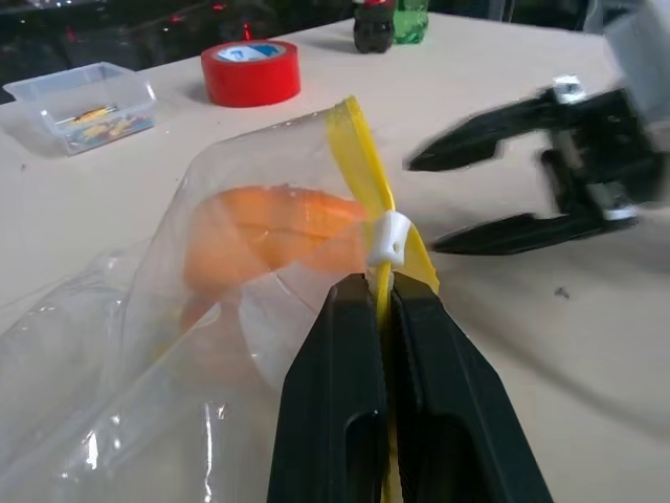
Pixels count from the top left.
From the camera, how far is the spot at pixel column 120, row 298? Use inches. Maybe 8.1 in.
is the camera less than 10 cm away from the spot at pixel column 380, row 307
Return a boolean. true
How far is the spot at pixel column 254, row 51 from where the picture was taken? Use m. Approximately 0.484 m.
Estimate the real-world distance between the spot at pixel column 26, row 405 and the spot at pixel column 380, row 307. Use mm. Best guess: 168 mm.
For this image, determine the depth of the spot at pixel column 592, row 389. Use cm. Around 16.2 cm.
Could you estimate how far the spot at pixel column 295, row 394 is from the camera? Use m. Its depth is about 0.063 m.
